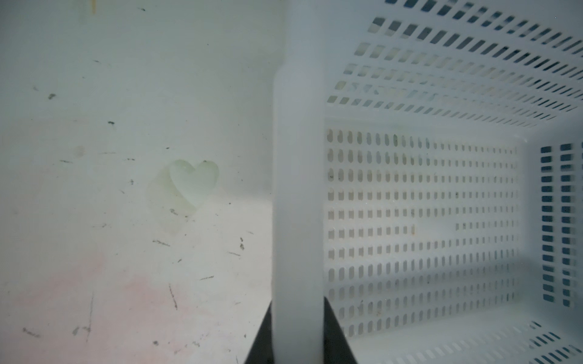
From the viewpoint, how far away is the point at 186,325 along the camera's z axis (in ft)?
0.487

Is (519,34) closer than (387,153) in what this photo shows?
Yes

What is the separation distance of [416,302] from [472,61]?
19.7cm

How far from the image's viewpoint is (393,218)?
195 mm

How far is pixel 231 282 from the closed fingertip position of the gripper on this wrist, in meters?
0.081

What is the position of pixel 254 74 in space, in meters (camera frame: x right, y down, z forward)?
(-0.032, -0.084, 0.163)

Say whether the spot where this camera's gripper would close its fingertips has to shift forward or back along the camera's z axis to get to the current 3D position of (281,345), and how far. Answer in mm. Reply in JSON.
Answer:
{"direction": "back", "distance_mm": 35}

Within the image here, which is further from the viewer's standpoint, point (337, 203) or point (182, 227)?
point (337, 203)

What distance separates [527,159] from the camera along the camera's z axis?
0.787 ft

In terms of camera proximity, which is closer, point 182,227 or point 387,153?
point 182,227

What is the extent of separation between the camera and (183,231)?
0.487ft

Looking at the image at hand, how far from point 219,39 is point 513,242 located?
0.363 m

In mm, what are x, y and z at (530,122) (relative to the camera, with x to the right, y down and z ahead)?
(239, -63, 208)

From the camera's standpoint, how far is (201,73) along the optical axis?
153 millimetres

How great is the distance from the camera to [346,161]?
18.3cm

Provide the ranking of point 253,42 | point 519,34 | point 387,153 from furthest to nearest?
point 387,153, point 253,42, point 519,34

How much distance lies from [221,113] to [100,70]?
0.079 m

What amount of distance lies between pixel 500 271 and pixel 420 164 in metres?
0.161

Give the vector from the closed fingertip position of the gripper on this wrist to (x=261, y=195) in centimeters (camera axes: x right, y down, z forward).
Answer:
(-2.5, -4.4, 7.0)

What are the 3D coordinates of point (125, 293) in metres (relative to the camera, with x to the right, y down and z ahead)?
(-0.115, 0.068, 0.139)

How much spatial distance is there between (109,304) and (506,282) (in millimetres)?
384

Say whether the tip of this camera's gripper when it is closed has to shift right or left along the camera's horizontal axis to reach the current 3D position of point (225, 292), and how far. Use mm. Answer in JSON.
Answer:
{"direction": "left", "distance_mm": 52}

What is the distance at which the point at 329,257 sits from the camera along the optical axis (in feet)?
0.589

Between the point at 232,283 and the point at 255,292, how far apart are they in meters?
0.020

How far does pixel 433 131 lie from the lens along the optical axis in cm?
20.5

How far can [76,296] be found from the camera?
131 millimetres

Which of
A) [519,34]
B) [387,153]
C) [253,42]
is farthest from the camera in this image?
[387,153]
